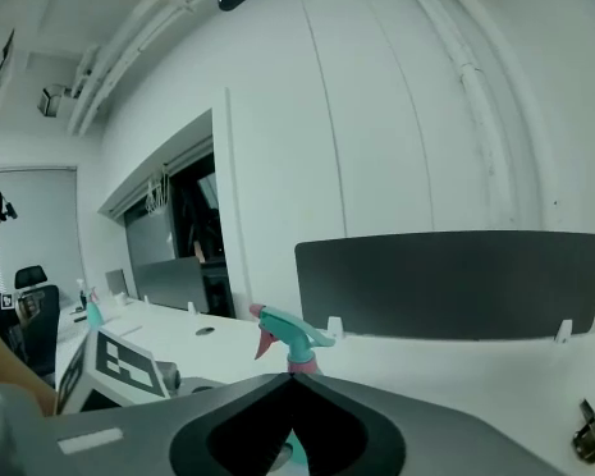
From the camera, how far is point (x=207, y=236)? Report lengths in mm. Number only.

1483

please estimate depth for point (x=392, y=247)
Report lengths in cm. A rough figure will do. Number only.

38

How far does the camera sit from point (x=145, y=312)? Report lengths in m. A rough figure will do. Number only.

0.75

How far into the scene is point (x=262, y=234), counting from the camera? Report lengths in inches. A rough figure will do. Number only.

32

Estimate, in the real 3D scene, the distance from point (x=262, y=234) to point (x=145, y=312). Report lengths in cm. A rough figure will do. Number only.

72

